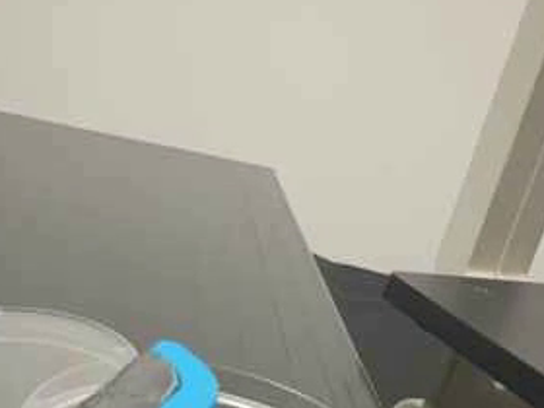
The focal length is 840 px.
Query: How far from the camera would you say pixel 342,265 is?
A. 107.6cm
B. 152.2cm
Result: A
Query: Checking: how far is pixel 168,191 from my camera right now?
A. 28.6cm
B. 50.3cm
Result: B
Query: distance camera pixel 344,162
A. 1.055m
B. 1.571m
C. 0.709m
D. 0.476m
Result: A
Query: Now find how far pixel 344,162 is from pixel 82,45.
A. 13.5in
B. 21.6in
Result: A
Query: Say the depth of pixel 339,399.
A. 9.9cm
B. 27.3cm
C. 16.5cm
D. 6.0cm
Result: B
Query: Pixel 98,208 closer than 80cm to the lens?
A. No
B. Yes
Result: B
